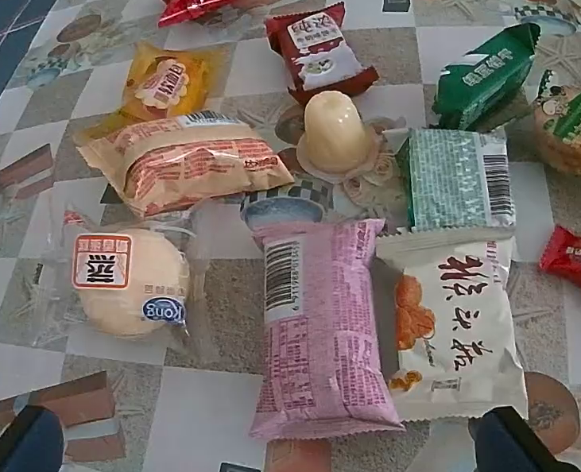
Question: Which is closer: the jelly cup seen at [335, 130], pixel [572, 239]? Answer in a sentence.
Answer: It's pixel [572, 239].

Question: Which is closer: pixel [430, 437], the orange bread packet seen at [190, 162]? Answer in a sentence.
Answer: It's pixel [430, 437].

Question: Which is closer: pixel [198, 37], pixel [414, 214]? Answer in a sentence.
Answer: It's pixel [414, 214].

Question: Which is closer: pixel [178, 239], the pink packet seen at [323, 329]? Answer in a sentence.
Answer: It's the pink packet seen at [323, 329].

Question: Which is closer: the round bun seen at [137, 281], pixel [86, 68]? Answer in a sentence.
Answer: It's the round bun seen at [137, 281].

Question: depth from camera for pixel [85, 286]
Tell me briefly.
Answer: Maybe 0.215 meters.

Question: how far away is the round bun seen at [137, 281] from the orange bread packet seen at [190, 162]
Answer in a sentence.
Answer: It comes to 0.064 meters.

